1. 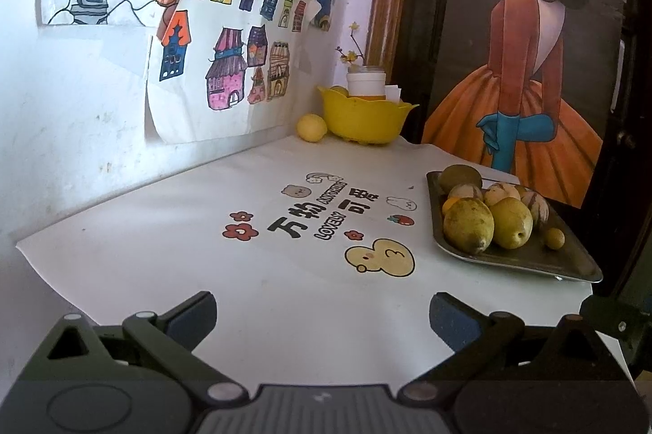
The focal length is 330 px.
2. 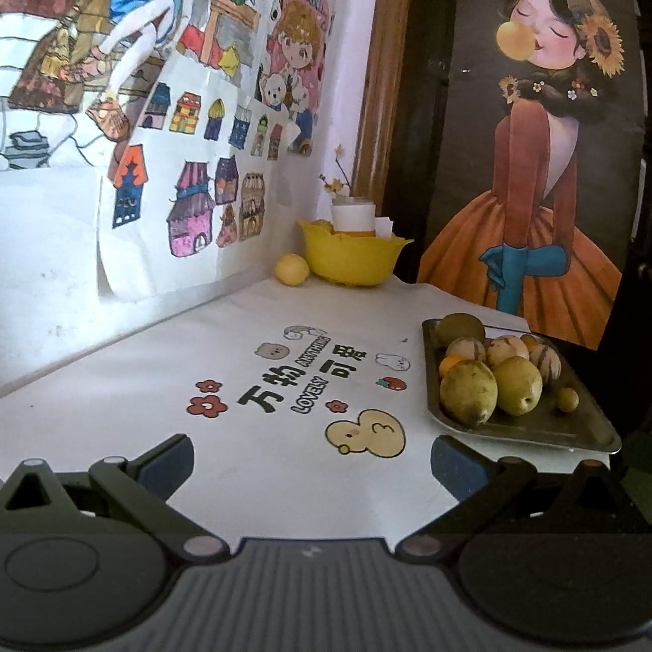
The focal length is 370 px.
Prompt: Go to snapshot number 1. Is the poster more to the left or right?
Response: Left.

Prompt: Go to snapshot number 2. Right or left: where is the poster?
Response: Right.

